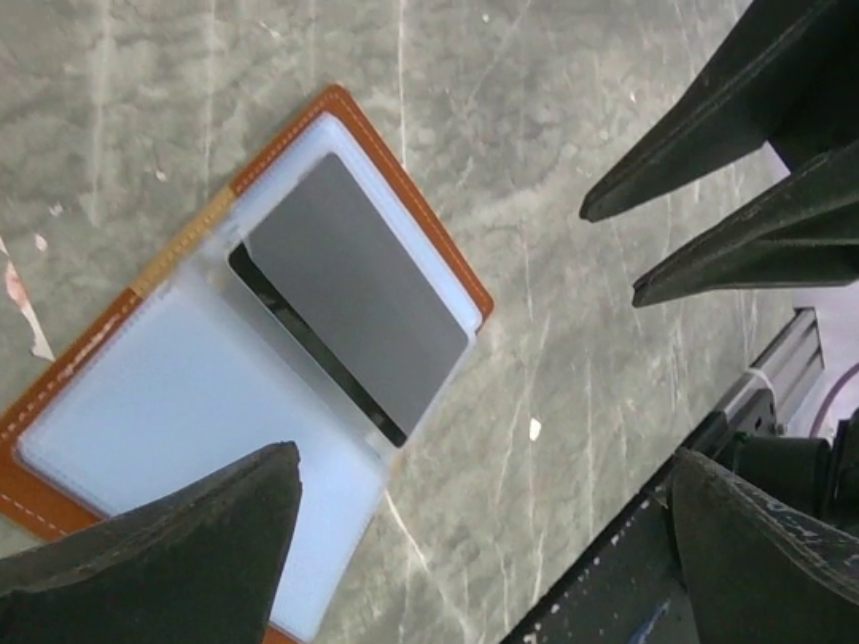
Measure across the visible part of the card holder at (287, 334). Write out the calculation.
Real size ≈ 9.8 cm
Edges: (139, 275), (375, 504)
Size in pixels = sqrt((375 - 139)^2 + (504 - 275)^2) = 329 px
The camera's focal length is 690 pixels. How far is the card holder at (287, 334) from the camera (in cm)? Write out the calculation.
Distance from the camera = focal length * real size / size in pixels = 690 * 9.8 / 329 = 20.6 cm
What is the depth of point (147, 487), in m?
0.168
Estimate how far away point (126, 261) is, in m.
0.177
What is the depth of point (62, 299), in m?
0.165
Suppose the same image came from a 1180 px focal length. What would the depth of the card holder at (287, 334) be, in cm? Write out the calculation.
Distance from the camera = focal length * real size / size in pixels = 1180 * 9.8 / 329 = 35.1 cm
